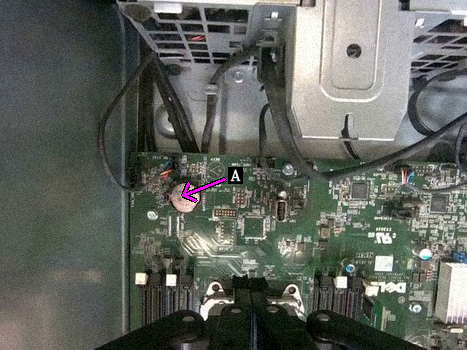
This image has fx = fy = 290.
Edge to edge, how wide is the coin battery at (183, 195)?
20 millimetres
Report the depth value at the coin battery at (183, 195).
199 millimetres
